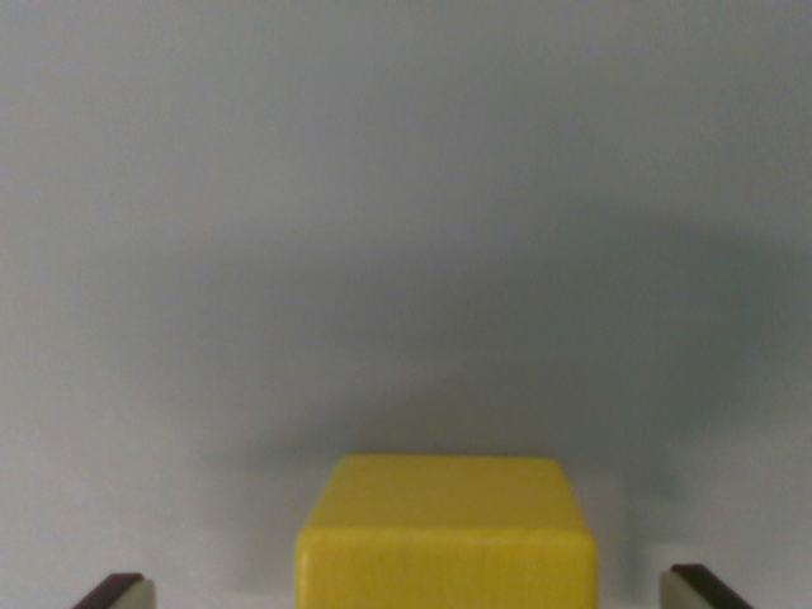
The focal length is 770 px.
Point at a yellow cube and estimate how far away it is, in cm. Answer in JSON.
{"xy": [445, 533], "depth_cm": 11.5}
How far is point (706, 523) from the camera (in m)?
0.15
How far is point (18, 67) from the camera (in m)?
0.15
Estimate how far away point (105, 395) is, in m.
0.16
